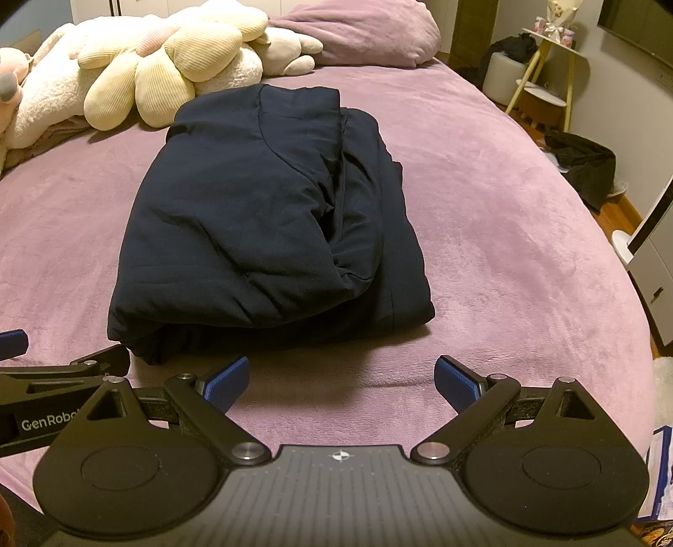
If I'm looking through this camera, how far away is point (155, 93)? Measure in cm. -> Roughly 49.3 cm.
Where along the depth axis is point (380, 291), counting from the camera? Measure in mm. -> Roughly 240 mm.
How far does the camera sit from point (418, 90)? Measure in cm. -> Around 61.8 cm.
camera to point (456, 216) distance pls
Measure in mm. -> That's 355 mm.
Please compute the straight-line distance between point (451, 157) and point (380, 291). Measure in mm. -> Approximately 317 mm.
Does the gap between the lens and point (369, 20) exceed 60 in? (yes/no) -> no
